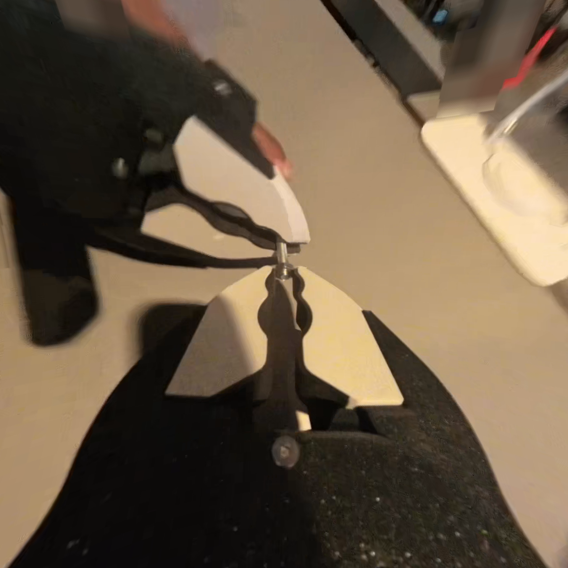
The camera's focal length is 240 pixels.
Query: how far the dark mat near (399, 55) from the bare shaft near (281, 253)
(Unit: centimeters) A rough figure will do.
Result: 40
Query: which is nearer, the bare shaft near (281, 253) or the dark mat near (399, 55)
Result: bare shaft
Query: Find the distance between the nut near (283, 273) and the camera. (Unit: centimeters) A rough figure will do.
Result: 14
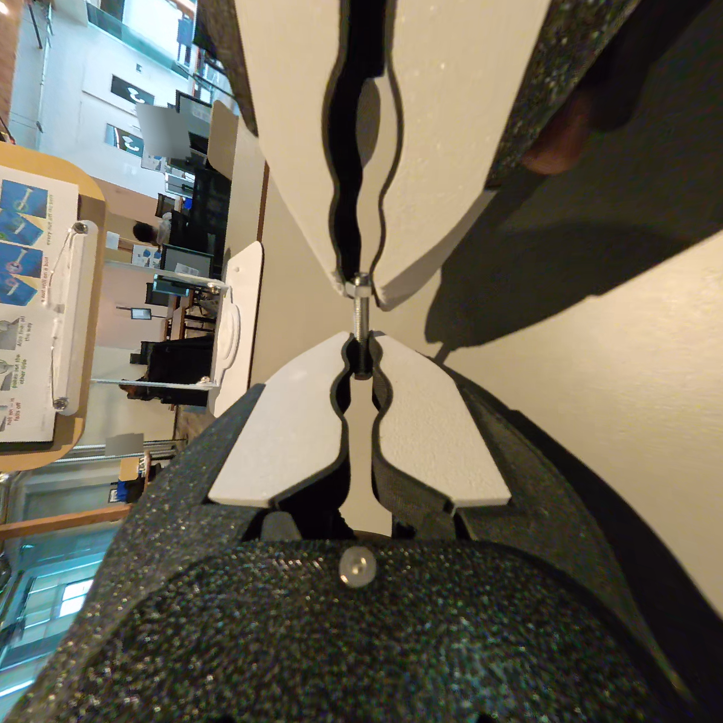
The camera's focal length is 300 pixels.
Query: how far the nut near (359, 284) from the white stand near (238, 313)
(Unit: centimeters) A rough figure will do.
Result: 31
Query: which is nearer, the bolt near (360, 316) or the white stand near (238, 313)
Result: bolt
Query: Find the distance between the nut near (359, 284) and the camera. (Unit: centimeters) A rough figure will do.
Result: 11
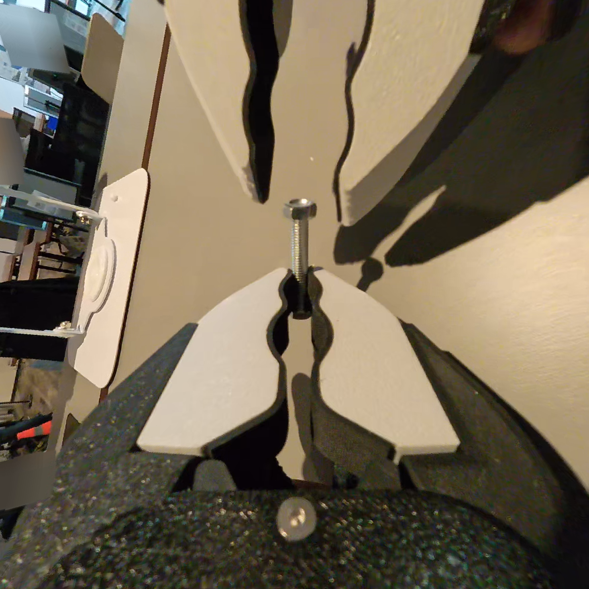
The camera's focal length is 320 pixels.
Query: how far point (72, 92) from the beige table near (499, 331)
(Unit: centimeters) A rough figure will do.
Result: 269
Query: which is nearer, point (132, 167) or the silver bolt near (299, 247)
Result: silver bolt near (299, 247)
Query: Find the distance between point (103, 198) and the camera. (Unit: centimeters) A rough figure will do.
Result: 42
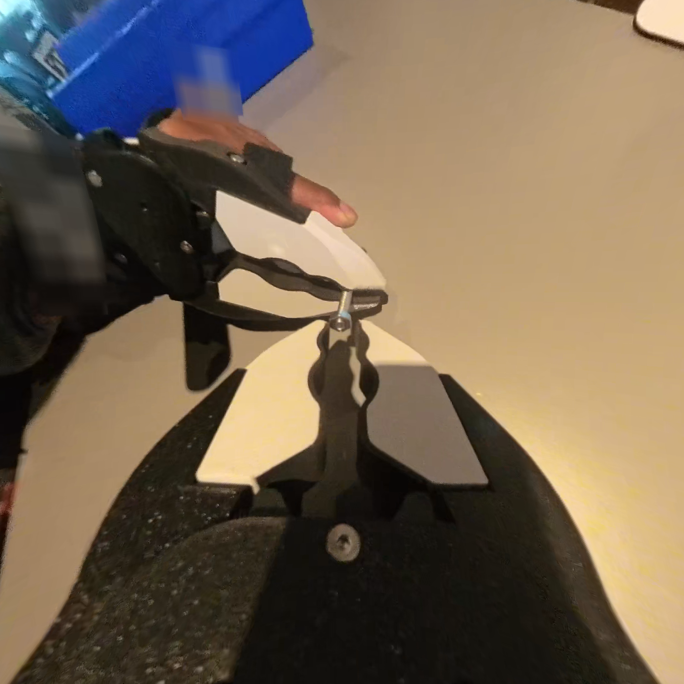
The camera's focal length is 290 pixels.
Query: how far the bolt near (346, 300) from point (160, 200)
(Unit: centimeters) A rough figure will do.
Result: 10
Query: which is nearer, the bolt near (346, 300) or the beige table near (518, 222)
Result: bolt
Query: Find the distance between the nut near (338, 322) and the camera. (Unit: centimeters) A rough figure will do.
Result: 14
